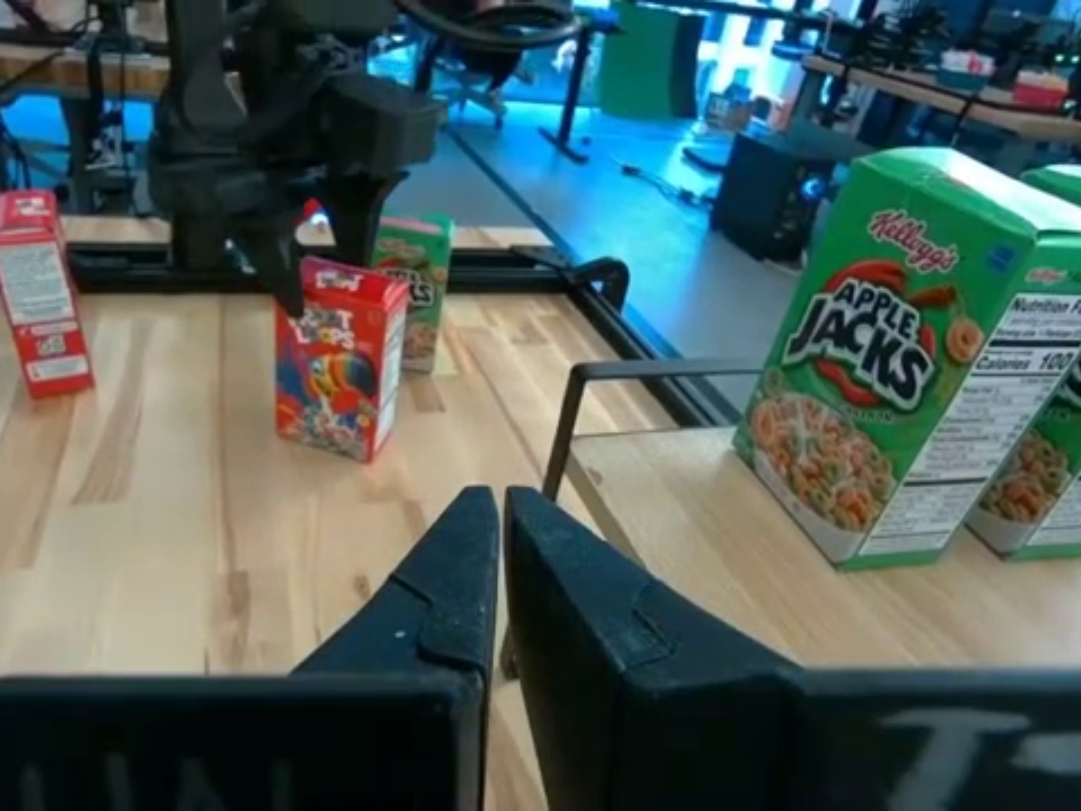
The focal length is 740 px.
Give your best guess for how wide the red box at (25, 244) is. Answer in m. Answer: 0.042
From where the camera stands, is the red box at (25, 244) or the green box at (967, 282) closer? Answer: green box
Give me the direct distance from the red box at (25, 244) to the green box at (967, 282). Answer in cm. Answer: 48.2
